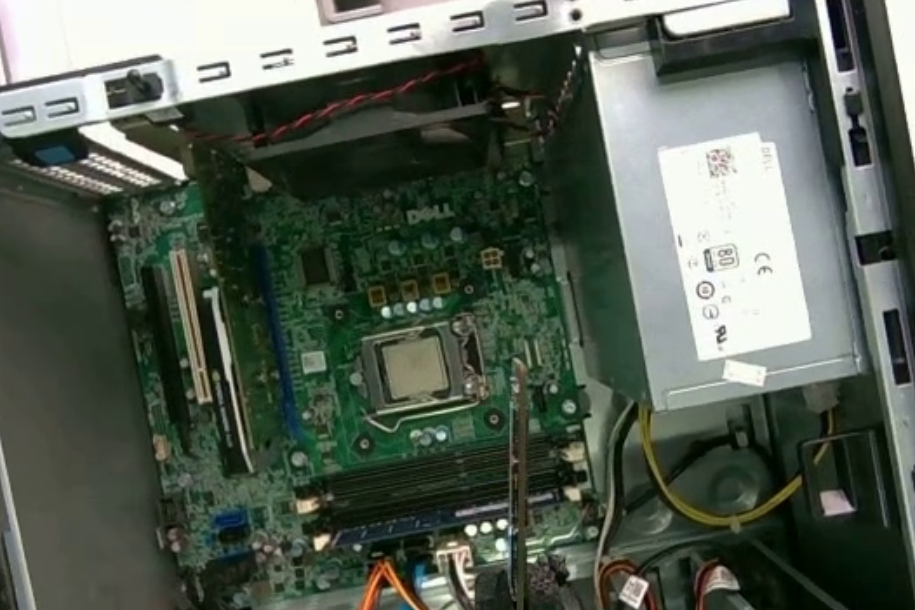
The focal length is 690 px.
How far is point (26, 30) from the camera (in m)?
0.399
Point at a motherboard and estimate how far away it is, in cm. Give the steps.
Position in the image: (329, 341)
Edges: (144, 391), (564, 320)
Size in the image = √((564 - 144)² + (391 - 320)²) = 426 px
Real size ≈ 24.3 cm
Depth = focal length · real size / size in the image = 690 · 24.3 / 426 = 39.4 cm
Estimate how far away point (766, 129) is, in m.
0.249
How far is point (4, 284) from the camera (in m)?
0.299
